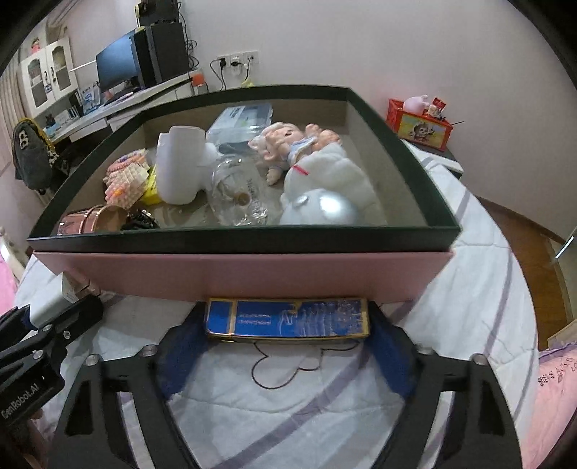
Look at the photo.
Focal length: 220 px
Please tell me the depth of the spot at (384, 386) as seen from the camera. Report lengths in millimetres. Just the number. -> 84
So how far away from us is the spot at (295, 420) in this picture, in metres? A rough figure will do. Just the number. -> 0.08
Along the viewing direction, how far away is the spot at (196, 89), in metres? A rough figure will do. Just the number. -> 0.96
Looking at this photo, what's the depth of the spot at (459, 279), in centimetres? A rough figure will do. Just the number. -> 11
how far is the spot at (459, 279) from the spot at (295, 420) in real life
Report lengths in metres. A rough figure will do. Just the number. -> 0.13
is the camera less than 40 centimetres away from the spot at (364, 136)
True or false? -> true
